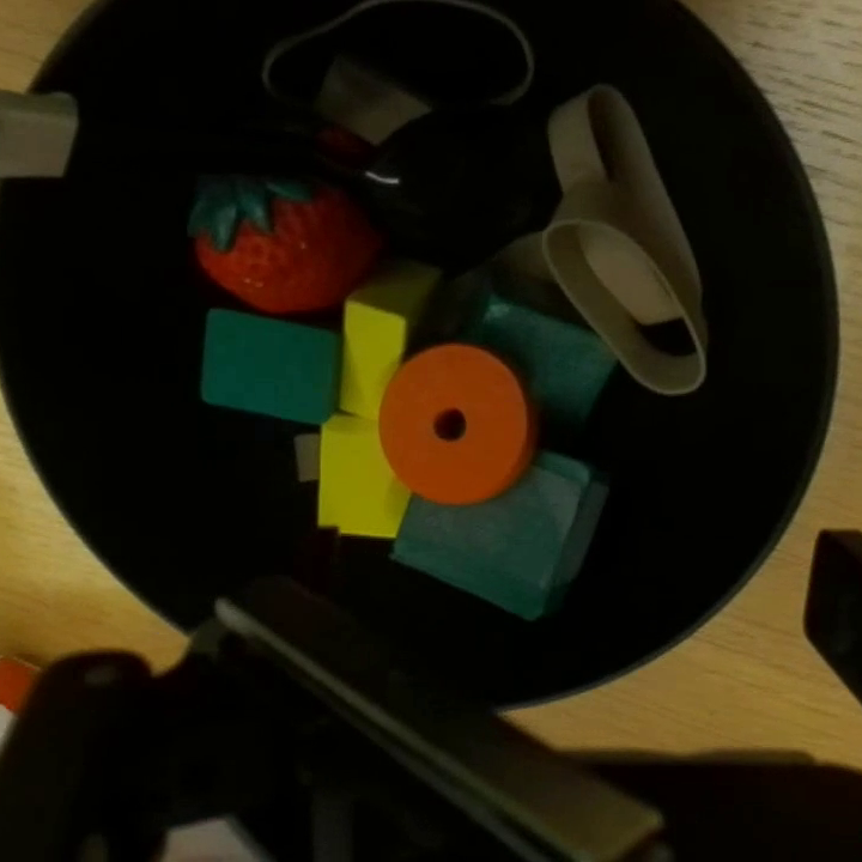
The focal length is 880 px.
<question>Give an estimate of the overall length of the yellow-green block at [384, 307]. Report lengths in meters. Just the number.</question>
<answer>0.040</answer>
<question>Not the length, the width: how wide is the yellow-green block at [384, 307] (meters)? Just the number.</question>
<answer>0.016</answer>
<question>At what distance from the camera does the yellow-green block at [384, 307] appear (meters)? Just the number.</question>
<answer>0.205</answer>
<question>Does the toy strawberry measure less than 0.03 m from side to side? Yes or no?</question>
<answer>No.</answer>
